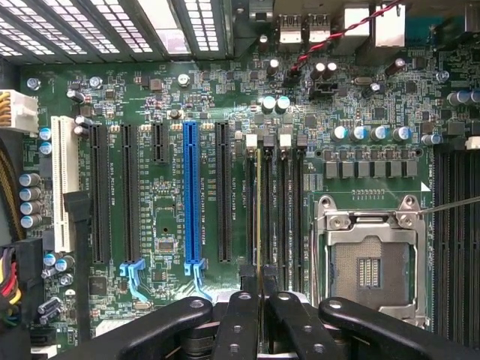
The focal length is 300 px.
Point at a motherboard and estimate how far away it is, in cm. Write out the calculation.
Position in the image: (215, 168)
Opposite edges: (42, 207), (434, 184)
Size in the image = √((434 − 42)² + (207 − 184)²) = 393 px
Actual size ≈ 26.3 cm
Distance from the camera = focal length × actual size ÷ size in the image = 300 × 26.3 ÷ 393 = 20.1 cm
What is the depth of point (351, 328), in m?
0.09
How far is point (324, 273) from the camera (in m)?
0.19
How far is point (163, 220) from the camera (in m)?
0.20
